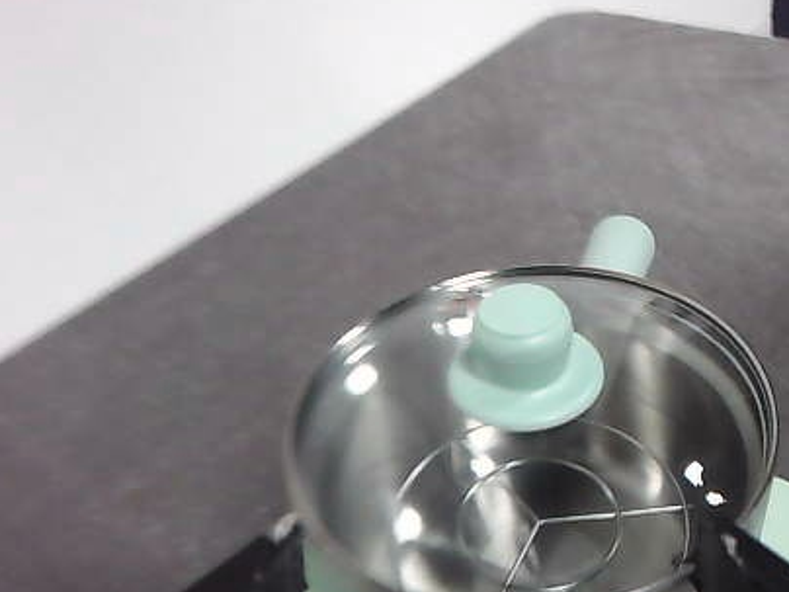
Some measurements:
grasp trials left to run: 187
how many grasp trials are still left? There are 187 grasp trials left to run.
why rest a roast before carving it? So it keeps more of its juices
How far is the small mint-green knob at <528, 356> from the end of the gripper fingers in centimeters? Approx. 14.2cm
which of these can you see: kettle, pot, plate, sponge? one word pot
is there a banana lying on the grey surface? No, no banana there
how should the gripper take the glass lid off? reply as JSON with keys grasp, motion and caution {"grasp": "close on the knob in the middle of the lid", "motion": "lift straight up slowly", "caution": "don't knock the glass against the rim"}
